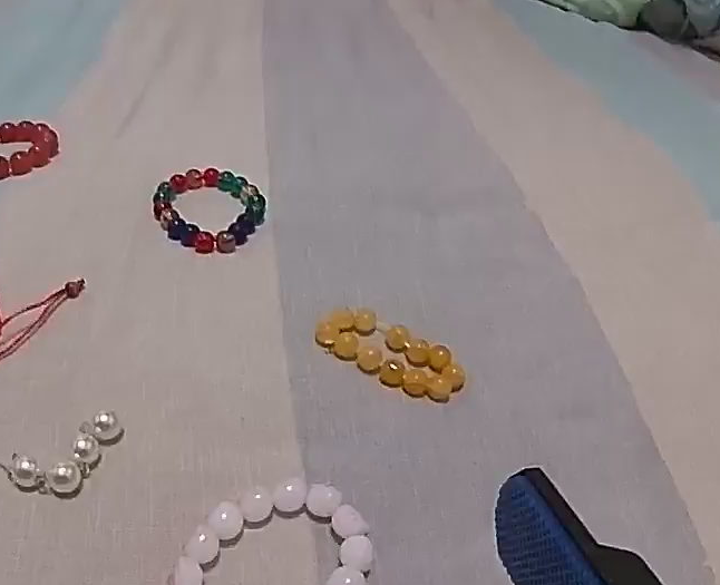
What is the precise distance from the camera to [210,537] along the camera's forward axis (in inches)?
7.96

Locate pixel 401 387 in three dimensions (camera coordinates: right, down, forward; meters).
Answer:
(0.017, 0.037, 0.268)

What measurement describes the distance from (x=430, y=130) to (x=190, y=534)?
0.321 m

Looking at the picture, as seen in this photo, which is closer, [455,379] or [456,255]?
[455,379]

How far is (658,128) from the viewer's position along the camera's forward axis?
0.512 metres

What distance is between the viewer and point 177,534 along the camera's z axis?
0.206 m

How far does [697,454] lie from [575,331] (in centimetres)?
8.1

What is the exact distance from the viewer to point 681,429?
266mm

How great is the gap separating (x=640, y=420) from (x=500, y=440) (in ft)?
0.217

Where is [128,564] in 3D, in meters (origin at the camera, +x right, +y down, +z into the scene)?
(-0.070, 0.086, 0.195)

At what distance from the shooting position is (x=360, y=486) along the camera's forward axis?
0.760 feet

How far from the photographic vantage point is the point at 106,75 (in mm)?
493

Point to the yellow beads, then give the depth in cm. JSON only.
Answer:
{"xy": [398, 354], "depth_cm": 28.1}

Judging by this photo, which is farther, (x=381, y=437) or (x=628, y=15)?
(x=628, y=15)

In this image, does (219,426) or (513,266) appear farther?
(513,266)

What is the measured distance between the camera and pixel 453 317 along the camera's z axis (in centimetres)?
30.3

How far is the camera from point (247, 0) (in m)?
0.673
